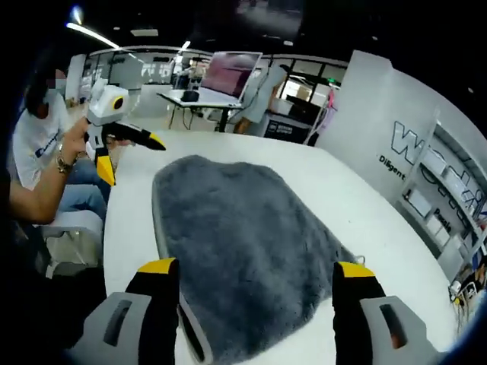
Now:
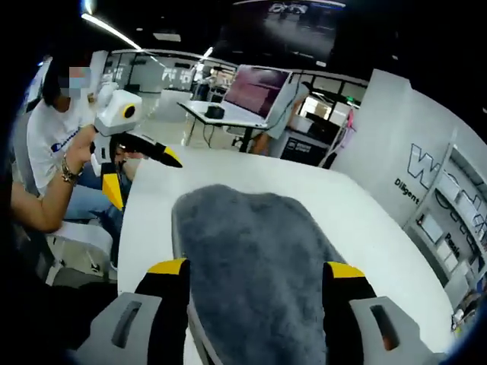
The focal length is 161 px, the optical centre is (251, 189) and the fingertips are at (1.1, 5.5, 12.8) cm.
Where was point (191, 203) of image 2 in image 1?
[168, 171]
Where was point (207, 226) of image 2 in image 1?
[182, 190]
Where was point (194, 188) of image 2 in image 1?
[172, 161]
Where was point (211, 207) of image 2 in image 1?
[186, 173]
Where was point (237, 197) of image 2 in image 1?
[210, 165]
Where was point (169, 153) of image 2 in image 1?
[154, 138]
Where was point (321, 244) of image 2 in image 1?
[292, 204]
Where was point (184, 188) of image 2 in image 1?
[164, 163]
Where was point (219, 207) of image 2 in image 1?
[193, 173]
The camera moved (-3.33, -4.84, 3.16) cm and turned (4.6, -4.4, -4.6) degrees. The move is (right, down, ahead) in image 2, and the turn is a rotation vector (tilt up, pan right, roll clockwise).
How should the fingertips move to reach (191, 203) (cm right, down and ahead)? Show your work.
In image 1: (168, 171)
Lens distortion: too large to triangulate
Depth ≈ 29.5 cm
Right of the camera ≈ -11.6 cm
Down from the camera ≈ 2.6 cm
From the fingertips = (right, down, depth) − fingertips = (-11.6, 2.6, 29.5) − (1.1, 5.5, 12.8) = (-12.7, -2.9, 16.7) cm
Between the fingers? no
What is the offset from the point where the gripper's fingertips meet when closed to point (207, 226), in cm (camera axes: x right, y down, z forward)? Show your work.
In image 1: (182, 190)
Lens distortion: too large to triangulate
Depth ≈ 26.3 cm
Right of the camera ≈ -7.6 cm
Down from the camera ≈ 6.4 cm
From the fingertips = (right, down, depth) − fingertips = (-7.6, 6.4, 26.3) − (1.1, 5.5, 12.8) = (-8.7, 0.9, 13.5) cm
Between the fingers? no
